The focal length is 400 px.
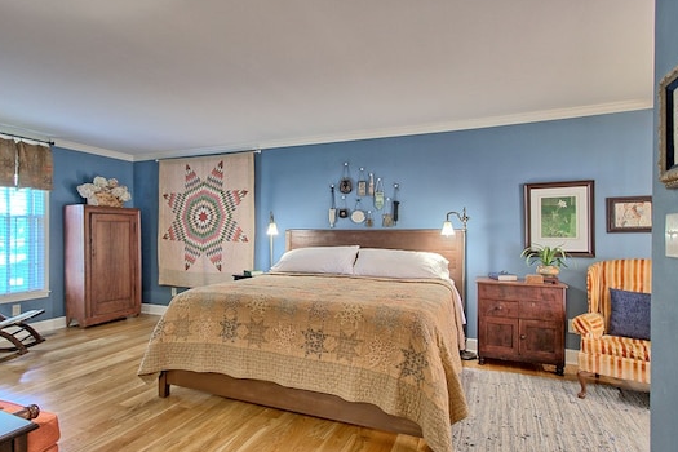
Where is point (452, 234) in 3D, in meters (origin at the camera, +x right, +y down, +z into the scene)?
(1.15, 0.09, 4.13)

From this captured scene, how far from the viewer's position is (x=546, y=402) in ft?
9.47

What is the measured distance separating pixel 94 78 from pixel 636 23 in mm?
3531

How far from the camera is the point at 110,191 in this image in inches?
204

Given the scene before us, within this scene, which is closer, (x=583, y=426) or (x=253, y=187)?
(x=583, y=426)

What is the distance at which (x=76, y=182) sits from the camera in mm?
5034

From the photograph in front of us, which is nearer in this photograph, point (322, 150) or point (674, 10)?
point (674, 10)

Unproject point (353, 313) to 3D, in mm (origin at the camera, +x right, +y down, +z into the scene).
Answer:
(83, 541, 2451)

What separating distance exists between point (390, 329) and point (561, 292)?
1.94 meters

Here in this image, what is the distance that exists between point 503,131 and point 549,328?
1958 millimetres

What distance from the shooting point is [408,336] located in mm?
2263

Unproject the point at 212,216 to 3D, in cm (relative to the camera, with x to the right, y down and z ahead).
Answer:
(-174, -13, 534)

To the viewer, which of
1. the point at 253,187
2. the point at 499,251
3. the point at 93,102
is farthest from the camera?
the point at 253,187

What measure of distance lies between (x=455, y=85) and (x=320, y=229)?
7.44 ft

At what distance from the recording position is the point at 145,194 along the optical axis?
19.1 feet

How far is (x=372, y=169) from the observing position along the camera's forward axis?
15.1 ft

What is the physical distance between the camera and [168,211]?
561 cm

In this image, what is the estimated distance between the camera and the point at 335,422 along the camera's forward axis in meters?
2.57

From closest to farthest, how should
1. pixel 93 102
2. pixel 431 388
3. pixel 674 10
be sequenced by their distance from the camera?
pixel 674 10, pixel 431 388, pixel 93 102

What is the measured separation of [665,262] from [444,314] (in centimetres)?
167

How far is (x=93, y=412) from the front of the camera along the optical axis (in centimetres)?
254

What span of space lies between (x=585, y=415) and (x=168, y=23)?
3.55 metres

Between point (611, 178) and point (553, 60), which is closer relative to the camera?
point (553, 60)
